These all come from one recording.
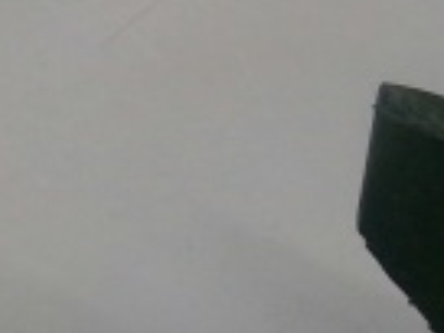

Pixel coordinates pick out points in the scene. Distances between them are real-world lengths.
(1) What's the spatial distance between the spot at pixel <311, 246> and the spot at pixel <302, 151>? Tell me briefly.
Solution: Around 1.3in, point to point.
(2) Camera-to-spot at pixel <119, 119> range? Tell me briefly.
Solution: Somewhere near 8.3in.
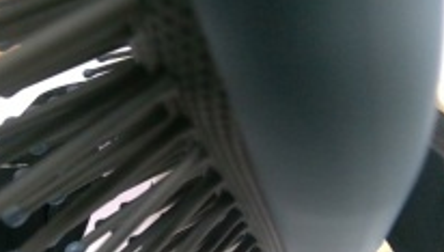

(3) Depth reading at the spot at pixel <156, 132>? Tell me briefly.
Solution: Depth: 2.9in.
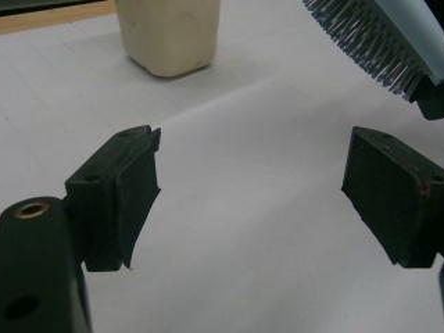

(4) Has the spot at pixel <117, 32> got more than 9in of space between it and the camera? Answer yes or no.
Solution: Yes.
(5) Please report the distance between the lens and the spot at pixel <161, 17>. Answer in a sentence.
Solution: The camera is 10.1in from the spot at pixel <161, 17>.
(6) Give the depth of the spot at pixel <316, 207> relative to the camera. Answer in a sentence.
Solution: The camera is 8.4in from the spot at pixel <316, 207>.
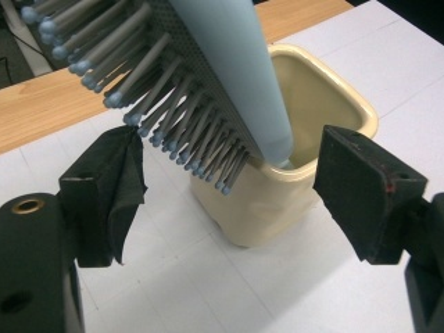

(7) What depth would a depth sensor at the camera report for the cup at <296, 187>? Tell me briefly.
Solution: Maybe 5.5in.
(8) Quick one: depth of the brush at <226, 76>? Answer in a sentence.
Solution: It's 3.4in away.
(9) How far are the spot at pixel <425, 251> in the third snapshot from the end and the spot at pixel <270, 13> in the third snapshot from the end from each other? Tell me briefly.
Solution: Estimated: 2.3in.
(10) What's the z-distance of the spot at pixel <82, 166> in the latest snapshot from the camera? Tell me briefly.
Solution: 3.1in.
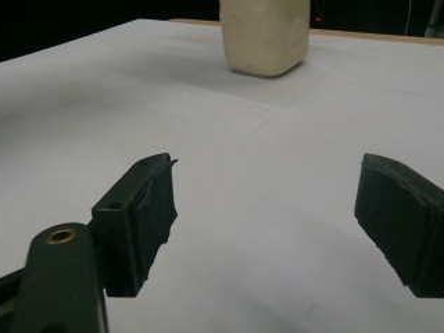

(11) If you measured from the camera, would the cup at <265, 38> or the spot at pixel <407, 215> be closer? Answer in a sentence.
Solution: Pretty sure it's the spot at pixel <407, 215>.
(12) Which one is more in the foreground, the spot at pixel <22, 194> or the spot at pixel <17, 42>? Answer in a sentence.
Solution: The spot at pixel <22, 194> sits closer.
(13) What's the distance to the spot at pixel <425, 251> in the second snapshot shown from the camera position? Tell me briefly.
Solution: Depth: 3.4in.
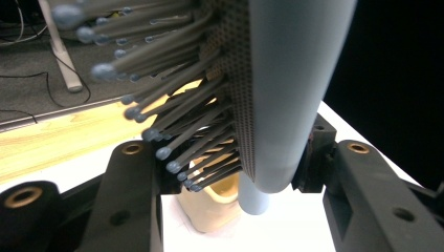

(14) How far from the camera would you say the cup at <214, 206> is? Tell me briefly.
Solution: 8.4in from the camera.
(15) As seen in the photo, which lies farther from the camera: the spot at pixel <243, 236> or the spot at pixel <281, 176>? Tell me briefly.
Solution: the spot at pixel <243, 236>
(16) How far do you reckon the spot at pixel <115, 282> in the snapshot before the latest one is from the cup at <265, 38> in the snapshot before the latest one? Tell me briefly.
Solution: Estimated: 11.2in.
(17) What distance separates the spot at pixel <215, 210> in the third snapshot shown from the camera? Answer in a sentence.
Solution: The depth is 8.1in.
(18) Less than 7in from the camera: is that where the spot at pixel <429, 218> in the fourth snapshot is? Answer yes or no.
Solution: Yes.
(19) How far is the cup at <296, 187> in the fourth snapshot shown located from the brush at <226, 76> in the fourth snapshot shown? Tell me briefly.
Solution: approx 2.9in
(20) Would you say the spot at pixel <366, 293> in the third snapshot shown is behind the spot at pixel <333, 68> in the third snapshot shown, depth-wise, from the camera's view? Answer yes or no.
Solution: No.
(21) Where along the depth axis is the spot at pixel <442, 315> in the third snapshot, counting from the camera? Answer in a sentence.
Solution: Its depth is about 6.6in.
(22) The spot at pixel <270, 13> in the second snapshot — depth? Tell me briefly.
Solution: Close to 2.1in.
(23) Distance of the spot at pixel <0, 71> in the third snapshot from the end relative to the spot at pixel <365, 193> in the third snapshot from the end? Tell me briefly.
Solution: Best guess: 57.1in.
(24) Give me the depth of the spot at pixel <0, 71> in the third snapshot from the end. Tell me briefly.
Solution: About 45.2in.
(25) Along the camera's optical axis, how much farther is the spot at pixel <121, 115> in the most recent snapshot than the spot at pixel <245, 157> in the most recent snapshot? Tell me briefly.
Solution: About 12.3in further away.
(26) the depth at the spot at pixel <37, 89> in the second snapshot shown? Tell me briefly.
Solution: 9.9in, roughly.
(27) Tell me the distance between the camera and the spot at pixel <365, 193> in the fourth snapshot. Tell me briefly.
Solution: Somewhere near 3.4in.
